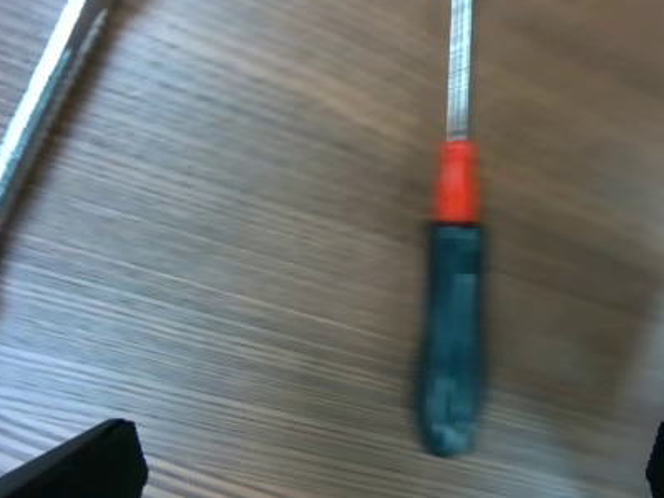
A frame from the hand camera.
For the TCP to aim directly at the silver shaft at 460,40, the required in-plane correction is 0.02 m right and 0.06 m up.
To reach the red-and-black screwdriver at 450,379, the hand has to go right.
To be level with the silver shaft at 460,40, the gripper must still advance 0.10 m.
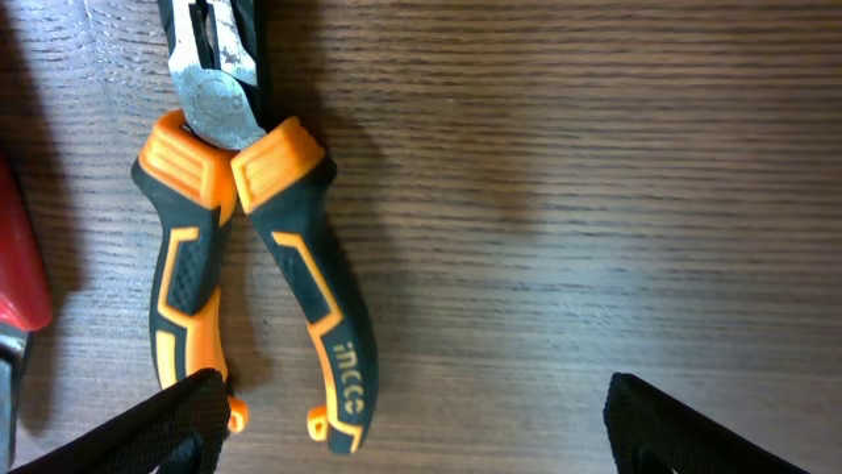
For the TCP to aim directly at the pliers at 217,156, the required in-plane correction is 0.04 m left and 0.05 m up.
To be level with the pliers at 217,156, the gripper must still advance 0.02 m.
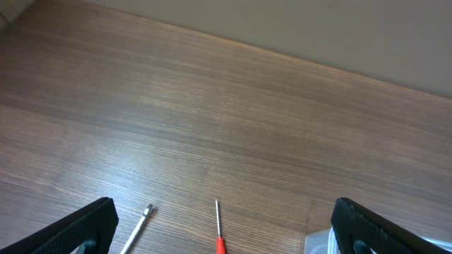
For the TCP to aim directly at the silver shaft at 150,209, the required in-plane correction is 0.11 m left and 0.17 m down.
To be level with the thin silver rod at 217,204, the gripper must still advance 0.18 m.
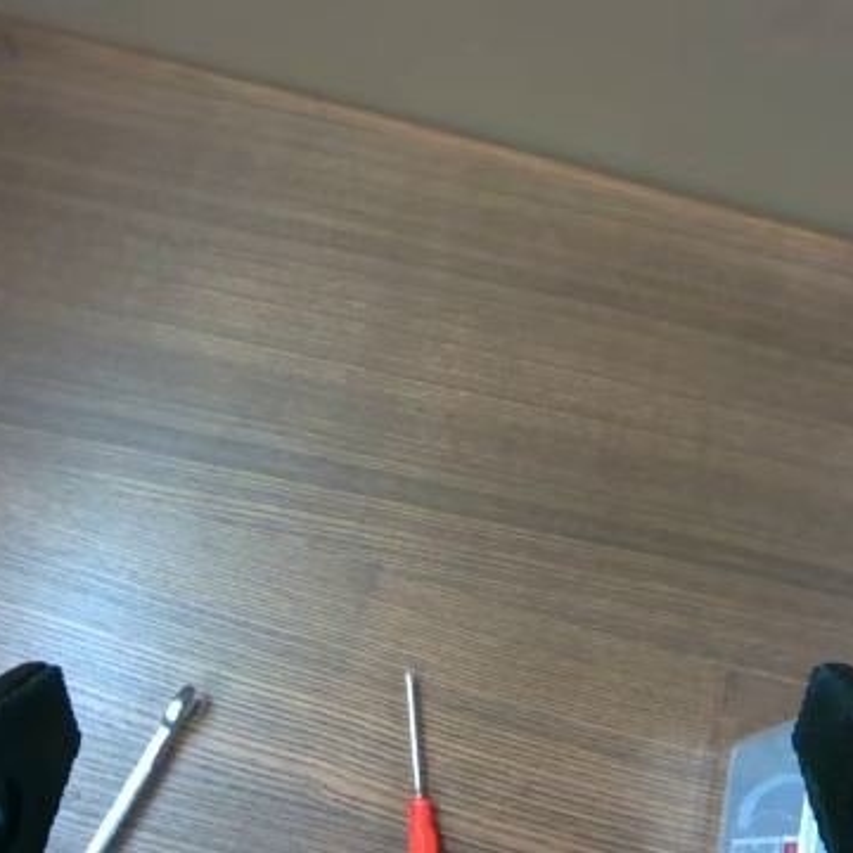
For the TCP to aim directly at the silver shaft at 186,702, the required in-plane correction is 0.11 m left and 0.17 m down.
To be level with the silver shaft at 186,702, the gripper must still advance 0.17 m.
